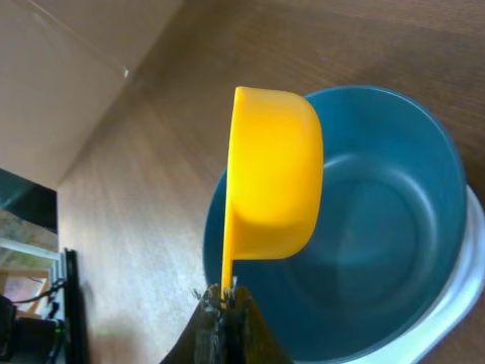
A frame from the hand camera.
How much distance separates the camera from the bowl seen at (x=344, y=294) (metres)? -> Roughly 0.221 metres
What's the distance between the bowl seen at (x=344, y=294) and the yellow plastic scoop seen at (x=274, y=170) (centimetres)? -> Roughly 15.3 centimetres
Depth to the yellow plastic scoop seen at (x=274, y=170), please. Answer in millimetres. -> Roughly 107 millimetres
